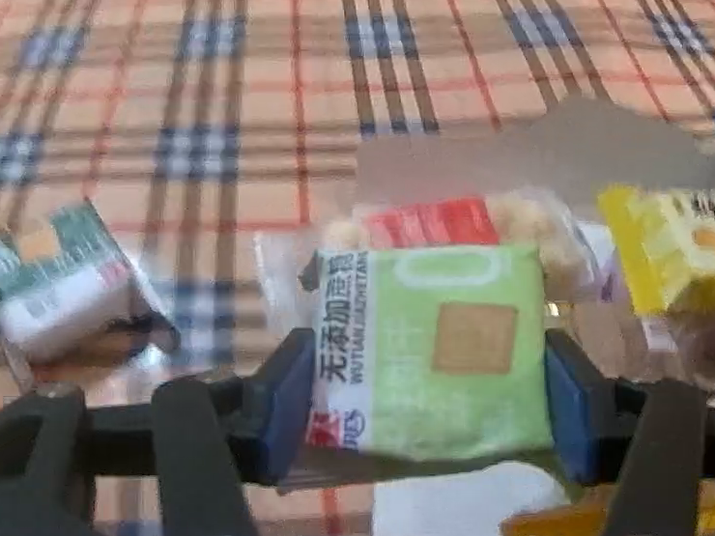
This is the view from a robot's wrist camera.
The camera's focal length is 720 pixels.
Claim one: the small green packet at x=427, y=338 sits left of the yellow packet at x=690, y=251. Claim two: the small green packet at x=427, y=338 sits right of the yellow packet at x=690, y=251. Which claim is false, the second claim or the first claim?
The second claim

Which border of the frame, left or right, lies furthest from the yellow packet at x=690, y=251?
Left

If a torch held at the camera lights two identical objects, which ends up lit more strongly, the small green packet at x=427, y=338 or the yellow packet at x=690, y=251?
The small green packet

